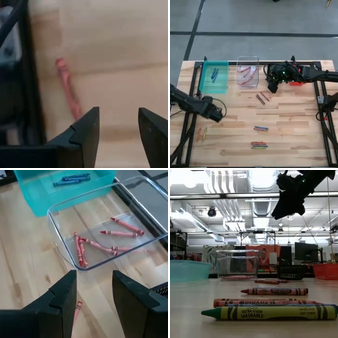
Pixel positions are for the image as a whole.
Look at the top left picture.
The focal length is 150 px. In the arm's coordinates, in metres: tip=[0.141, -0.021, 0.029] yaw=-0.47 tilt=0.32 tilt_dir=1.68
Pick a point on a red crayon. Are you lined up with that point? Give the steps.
Red crayon: pixel (68, 90)
Going straight down, the gripper lands at: (123, 102)
Error right in the picture: about -0.057 m
Error up in the picture: about 0.011 m
Picture right, in the arm's axes = (cos(yaw), sin(yaw)) = (cos(-0.47), sin(-0.47)) = (0.892, -0.453)
Picture up, in the arm's axes = (-sin(yaw), cos(yaw)) = (0.453, 0.892)
Move = error right * picture right + error up * picture up = -0.057 * (0.892, -0.453) + 0.011 * (0.453, 0.892) = (-0.046, 0.036) m
Goal = tip + move = (0.141, -0.021) + (-0.046, 0.036) = (0.095, 0.015) m
Length of the move = sqrt((-0.046)^2 + 0.036^2) = 0.058 m
Lined up (within 0.02 m)? 0.058 >= 0.02, so no
